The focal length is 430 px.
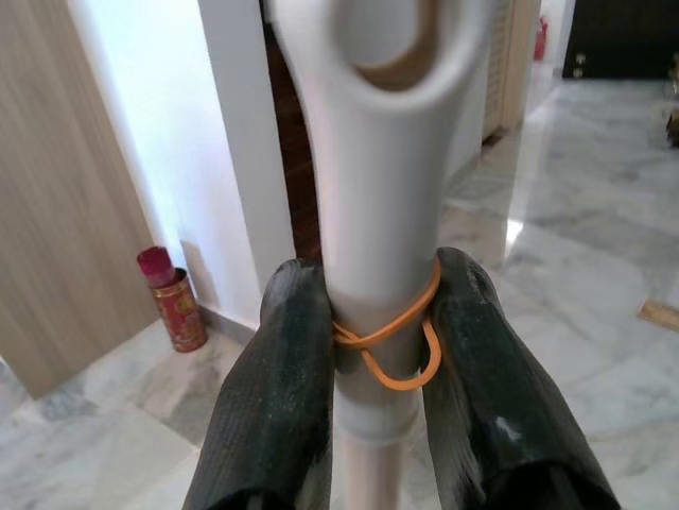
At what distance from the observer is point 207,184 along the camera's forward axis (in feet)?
3.165

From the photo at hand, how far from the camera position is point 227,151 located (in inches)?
34.50

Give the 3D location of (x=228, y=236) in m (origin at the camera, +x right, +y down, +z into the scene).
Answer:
(-0.268, -0.041, 1.016)

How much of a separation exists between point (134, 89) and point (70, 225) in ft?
1.239

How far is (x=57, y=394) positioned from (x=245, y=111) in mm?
883

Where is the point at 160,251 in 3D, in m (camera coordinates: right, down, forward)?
(-0.464, -0.007, 1.101)

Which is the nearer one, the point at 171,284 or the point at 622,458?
the point at 622,458

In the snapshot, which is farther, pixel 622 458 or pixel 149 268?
pixel 149 268

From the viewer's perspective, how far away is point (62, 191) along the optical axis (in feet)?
3.360

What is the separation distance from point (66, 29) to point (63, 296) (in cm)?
62.5

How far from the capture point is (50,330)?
109.0 centimetres

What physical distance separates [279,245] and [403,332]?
100.7cm

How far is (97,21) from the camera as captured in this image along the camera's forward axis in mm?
904

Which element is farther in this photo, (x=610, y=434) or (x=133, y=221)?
(x=133, y=221)

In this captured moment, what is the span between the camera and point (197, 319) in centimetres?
119.5

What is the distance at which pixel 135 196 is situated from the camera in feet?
3.843

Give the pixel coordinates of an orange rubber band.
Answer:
[386, 339]

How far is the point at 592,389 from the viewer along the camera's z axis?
1.005 m
